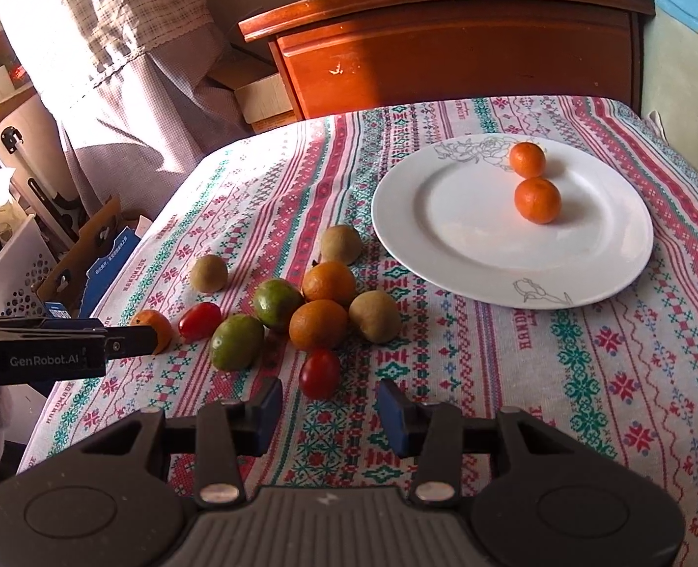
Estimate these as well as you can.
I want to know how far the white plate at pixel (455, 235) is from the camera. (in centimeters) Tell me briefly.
Maybe 23.3 cm.
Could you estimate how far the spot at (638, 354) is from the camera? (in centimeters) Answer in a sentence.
It's 14.4 cm away.
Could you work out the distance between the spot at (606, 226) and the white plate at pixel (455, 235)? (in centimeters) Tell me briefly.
Somewhere around 11.1 cm.
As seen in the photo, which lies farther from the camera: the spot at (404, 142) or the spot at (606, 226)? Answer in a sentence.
That's the spot at (404, 142).
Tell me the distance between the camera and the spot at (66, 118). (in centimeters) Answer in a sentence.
The spot at (66, 118) sits about 47.1 cm away.
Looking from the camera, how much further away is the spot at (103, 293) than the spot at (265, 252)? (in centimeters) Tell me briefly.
Around 19.7 cm, I think.
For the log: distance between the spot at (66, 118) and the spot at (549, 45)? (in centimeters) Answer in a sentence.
The distance is about 76.1 cm.
